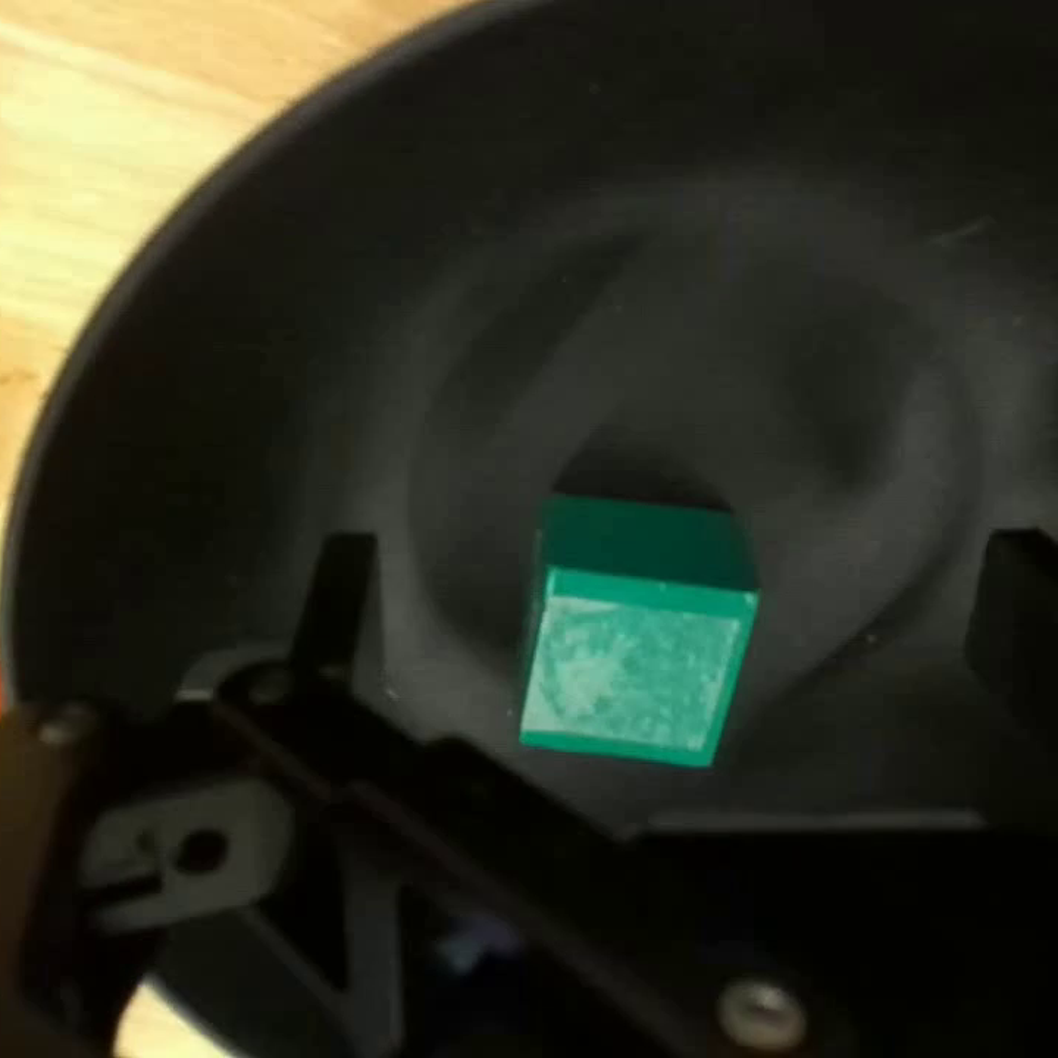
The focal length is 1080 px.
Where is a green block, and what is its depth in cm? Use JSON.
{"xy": [642, 619], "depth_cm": 15.5}
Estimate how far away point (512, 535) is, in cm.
18.2
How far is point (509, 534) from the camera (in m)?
0.18
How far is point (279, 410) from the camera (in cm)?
15.5
